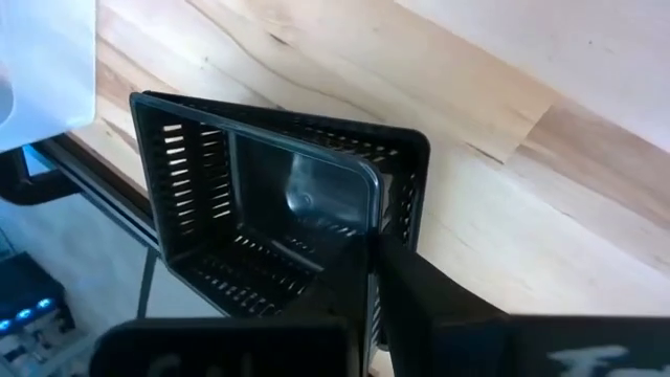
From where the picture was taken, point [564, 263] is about 17.2 centimeters away.
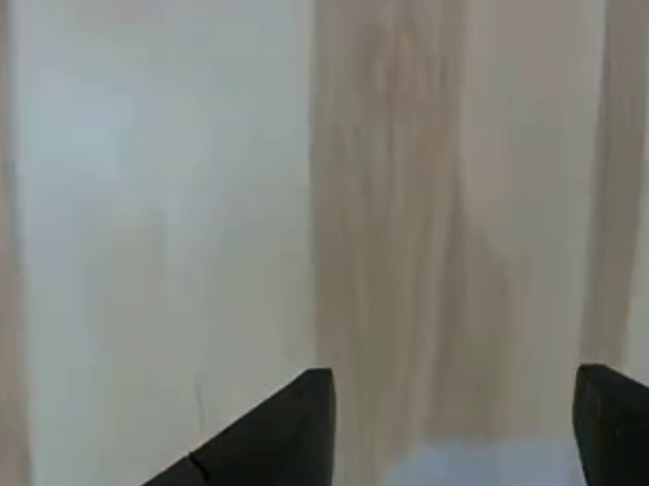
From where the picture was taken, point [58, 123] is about 22.4 centimeters away.
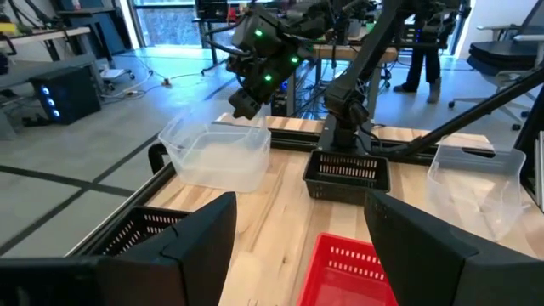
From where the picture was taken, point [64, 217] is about 174.9 centimeters away.
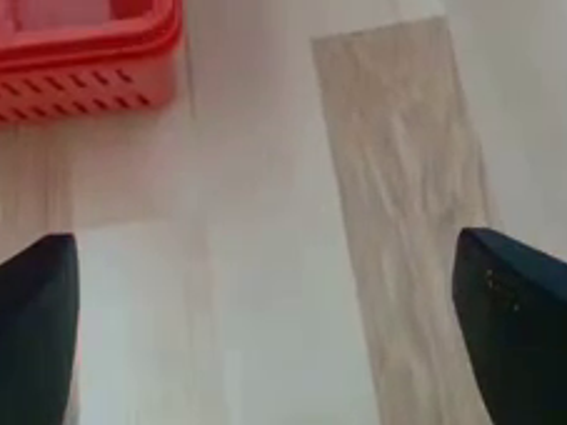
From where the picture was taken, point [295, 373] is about 24.8 centimeters away.
